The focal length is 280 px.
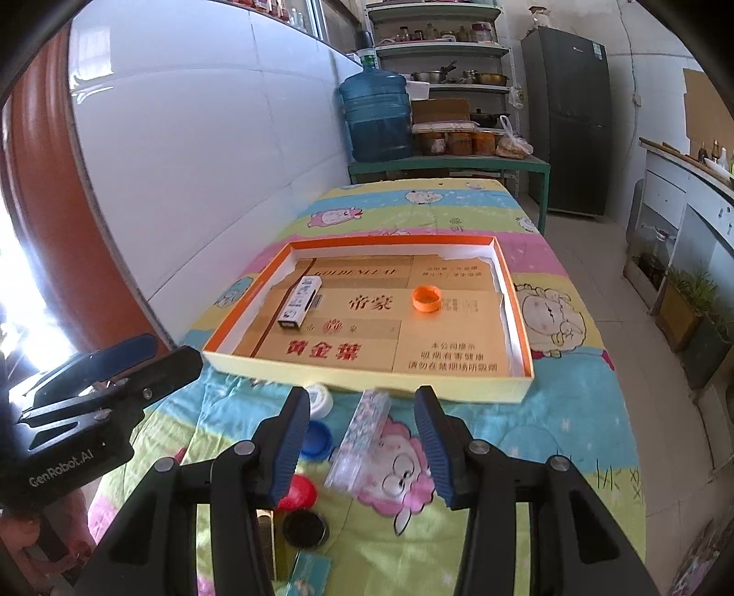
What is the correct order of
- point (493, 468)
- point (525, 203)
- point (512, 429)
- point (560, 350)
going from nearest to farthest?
point (493, 468)
point (512, 429)
point (560, 350)
point (525, 203)

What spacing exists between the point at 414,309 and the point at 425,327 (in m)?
0.029

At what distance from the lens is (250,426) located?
0.713ft

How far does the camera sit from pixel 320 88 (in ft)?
2.274

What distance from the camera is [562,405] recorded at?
0.180 metres

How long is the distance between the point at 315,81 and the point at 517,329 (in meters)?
0.936

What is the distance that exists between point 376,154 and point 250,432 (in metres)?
1.076

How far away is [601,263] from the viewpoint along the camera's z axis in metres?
1.140

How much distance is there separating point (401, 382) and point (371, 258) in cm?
23.3

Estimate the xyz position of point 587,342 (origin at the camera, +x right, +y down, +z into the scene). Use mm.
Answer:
(226, 23, 218)

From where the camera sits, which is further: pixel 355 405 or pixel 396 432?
pixel 355 405

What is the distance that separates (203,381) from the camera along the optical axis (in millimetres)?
263

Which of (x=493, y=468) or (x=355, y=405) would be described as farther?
(x=355, y=405)

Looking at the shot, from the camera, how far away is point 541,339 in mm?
236

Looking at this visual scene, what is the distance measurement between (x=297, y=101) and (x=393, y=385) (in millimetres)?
766

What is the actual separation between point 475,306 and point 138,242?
39.7cm

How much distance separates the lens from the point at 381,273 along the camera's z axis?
35.4 cm

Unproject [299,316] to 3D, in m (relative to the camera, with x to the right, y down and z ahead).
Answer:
(-0.070, -0.004, 0.300)

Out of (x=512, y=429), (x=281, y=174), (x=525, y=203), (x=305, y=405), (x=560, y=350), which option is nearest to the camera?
(x=305, y=405)

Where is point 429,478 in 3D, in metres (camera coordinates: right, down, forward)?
(0.044, 0.108, 0.166)

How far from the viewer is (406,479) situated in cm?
16.8

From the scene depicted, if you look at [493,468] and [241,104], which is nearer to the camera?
[493,468]

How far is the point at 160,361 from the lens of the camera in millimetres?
107
